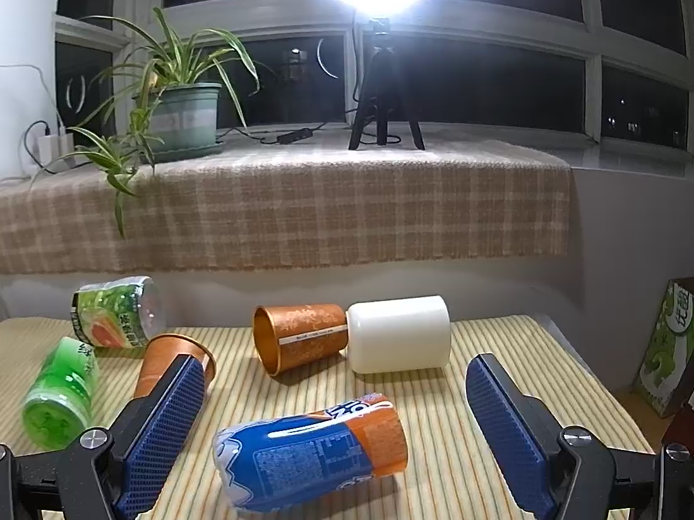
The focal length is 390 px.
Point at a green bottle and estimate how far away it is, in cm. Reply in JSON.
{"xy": [57, 405], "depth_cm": 23.1}
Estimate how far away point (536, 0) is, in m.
1.01
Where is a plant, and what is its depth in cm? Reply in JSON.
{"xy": [169, 63], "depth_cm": 50.5}
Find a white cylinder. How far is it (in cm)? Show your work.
Location: (404, 334)
Endpoints: (349, 340), (450, 330)
Span in the image = √((450 − 349)² + (340 − 330)²) = 101 px
Real span ≈ 9.5 cm
Distance from the camera = focal length × real span / span in the image = 390 × 9.5 / 101 = 36.7 cm
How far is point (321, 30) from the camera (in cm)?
103.4
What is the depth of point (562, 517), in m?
0.05
